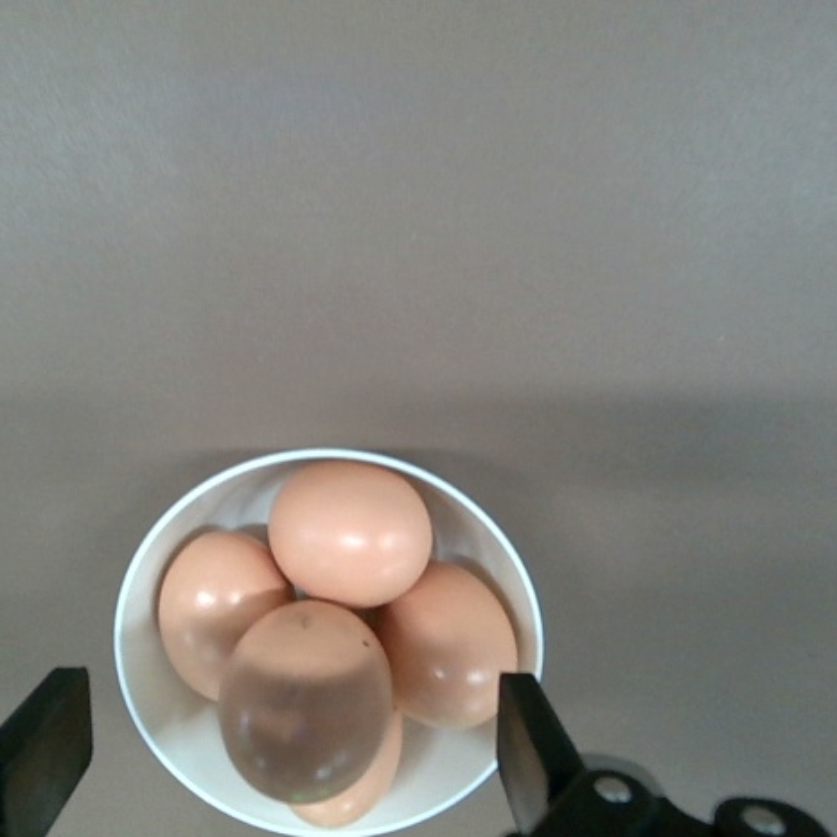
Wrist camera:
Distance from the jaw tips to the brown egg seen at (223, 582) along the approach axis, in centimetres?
3 cm.
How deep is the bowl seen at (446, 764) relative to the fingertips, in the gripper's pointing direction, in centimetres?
3 cm from the fingertips.
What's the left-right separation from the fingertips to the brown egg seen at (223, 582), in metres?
Something like 0.02 m left.
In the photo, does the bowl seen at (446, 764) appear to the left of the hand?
Nope.
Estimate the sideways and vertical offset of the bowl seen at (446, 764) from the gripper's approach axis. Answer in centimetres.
Go 4 cm right and 4 cm down.
